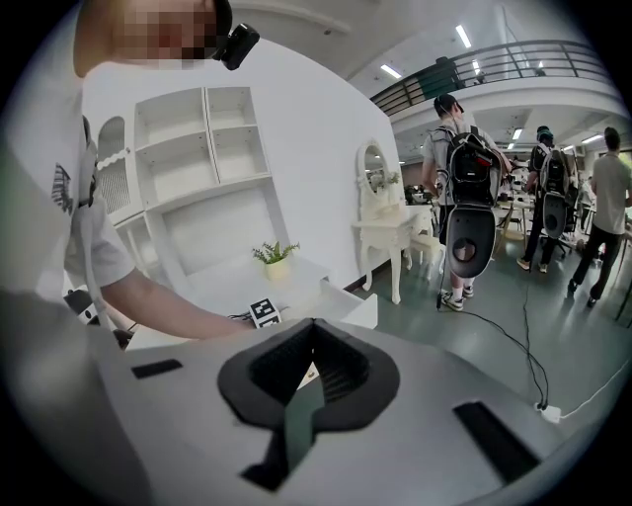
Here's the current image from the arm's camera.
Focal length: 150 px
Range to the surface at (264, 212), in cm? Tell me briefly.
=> Maybe 105.4 cm.
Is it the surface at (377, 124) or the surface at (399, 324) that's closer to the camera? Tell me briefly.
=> The surface at (399, 324) is nearer the lens.
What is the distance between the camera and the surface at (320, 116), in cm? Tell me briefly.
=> Around 110.8 cm.
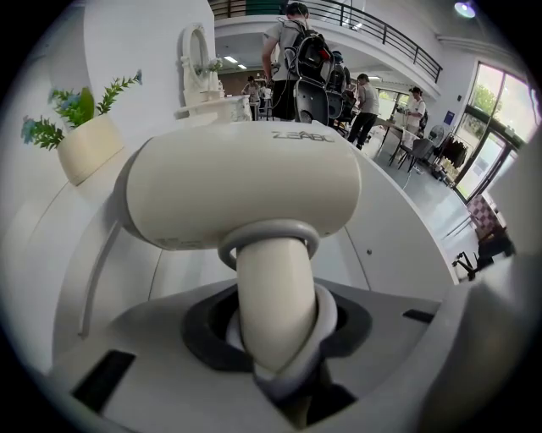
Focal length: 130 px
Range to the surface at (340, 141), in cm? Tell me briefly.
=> Maybe 7.0 cm.
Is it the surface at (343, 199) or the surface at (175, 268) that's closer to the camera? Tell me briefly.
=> The surface at (343, 199) is nearer the lens.
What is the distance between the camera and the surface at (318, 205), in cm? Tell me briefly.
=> Around 7.1 cm.
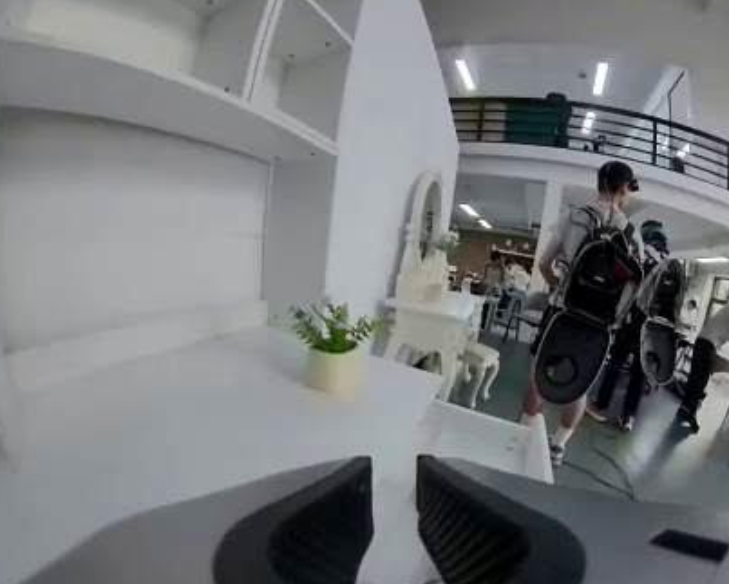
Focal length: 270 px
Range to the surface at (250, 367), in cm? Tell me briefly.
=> Maybe 57.0 cm.
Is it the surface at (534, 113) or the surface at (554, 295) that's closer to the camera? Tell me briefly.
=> The surface at (554, 295) is nearer the lens.
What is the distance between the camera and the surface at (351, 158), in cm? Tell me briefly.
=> Around 108.9 cm.
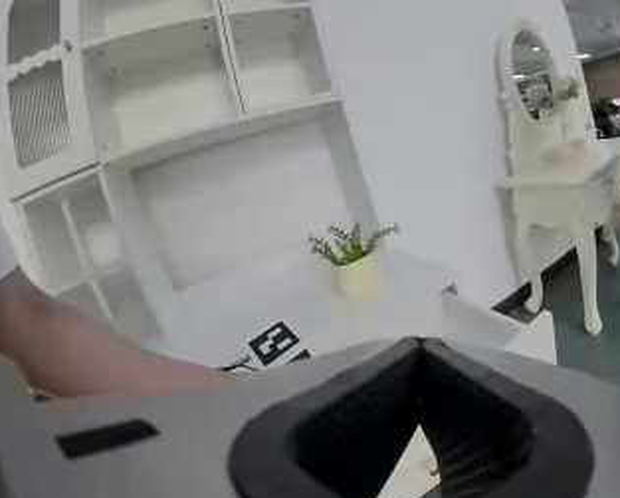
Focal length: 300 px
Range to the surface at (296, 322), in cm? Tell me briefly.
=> Maybe 76.8 cm.
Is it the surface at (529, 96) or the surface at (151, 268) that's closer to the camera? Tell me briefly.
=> The surface at (151, 268) is nearer the lens.
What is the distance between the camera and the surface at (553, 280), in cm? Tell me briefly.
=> Around 141.6 cm.
